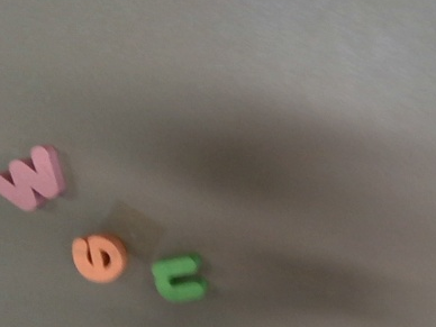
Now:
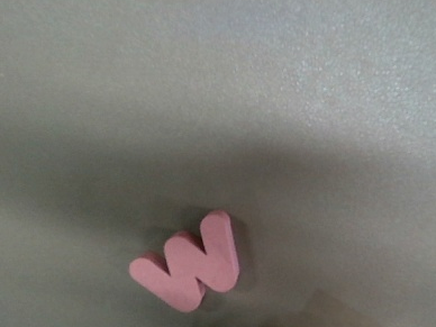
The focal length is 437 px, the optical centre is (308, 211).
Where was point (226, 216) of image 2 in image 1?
[51, 148]
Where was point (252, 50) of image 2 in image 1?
[63, 36]
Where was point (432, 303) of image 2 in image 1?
[194, 213]
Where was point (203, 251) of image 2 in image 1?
[35, 170]
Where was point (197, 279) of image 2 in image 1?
[32, 189]
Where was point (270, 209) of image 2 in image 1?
[82, 144]
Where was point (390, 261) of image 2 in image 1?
[164, 182]
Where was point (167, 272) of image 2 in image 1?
[13, 183]
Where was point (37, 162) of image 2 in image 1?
out of view
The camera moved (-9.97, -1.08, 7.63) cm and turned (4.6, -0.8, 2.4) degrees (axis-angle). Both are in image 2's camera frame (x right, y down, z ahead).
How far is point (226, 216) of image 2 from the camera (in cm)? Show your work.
In image 1: (51, 148)
Lens distortion: small
Corrected for the turn = (51, 148) rotated by (-4.6, 0.8, -2.4) degrees = (59, 194)
Parallax in x = 59 − 226 = -167 px
Pixels from centre = 59 − 308 = -249 px
Depth = (focal length × move right − pixels from centre × move ahead) / parallax = (437 × (-9.97) − (-249) × 7.63) / (-167) = (-4356.89 − (-1899.87)) / (-167) = -2457.02 / (-167) = 14.7 cm
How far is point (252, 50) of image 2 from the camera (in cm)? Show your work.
In image 1: (63, 36)
Lens distortion: small
Corrected for the turn = (63, 36) rotated by (-4.6, 0.8, -2.4) degrees = (71, 86)
Parallax in x = 71 − 252 = -181 px
Pixels from centre = 71 − 308 = -237 px
Depth = (focal length × move right − pixels from centre × move ahead) / parallax = (437 × (-9.97) − (-237) × 7.63) / (-181) = (-4356.89 − (-1808.31)) / (-181) = -2548.58 / (-181) = 14.1 cm
